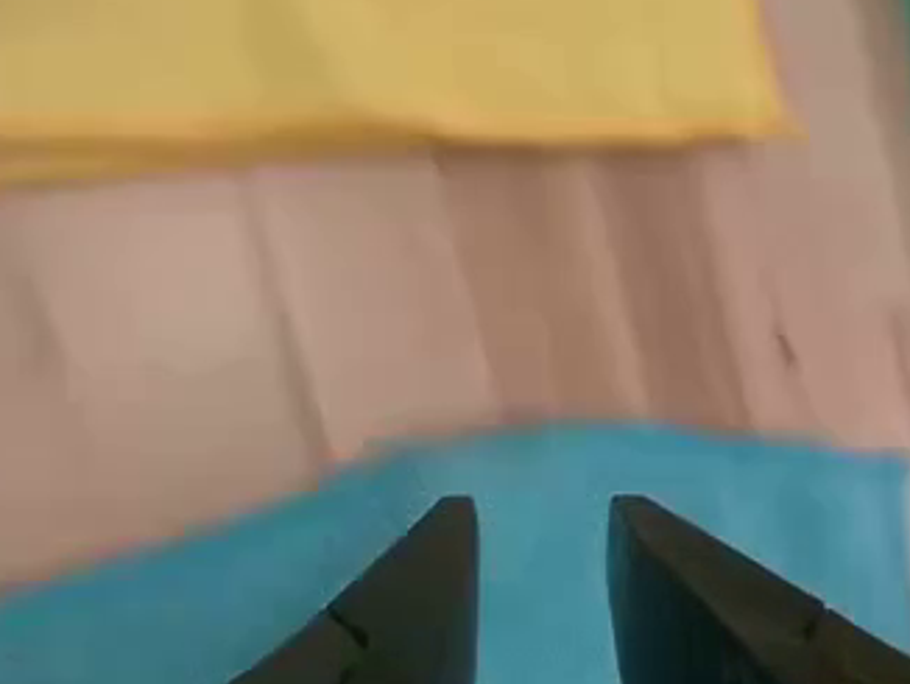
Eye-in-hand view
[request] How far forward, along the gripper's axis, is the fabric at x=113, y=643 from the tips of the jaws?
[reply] ~3.5 cm
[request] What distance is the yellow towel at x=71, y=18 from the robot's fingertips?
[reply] ~12.6 cm
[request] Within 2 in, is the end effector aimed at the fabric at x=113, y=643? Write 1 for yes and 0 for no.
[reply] 0
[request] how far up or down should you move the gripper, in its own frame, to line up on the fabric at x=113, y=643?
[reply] down: 4.4 cm
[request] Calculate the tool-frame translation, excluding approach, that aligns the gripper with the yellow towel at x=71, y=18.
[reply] left: 8.0 cm / up: 5.8 cm
